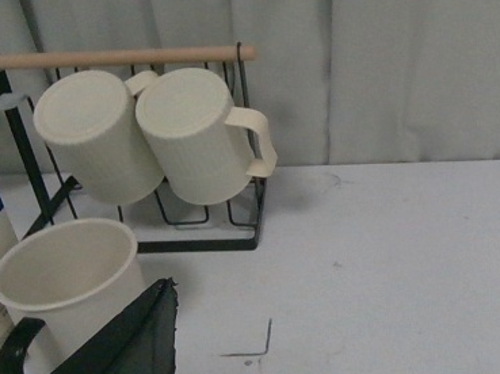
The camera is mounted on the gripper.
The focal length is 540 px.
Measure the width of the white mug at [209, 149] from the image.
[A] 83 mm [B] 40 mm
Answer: [A]
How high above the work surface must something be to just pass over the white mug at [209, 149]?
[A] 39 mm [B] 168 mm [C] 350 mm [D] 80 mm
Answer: [B]
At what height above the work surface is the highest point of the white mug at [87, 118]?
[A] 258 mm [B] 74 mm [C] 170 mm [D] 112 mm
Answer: [C]
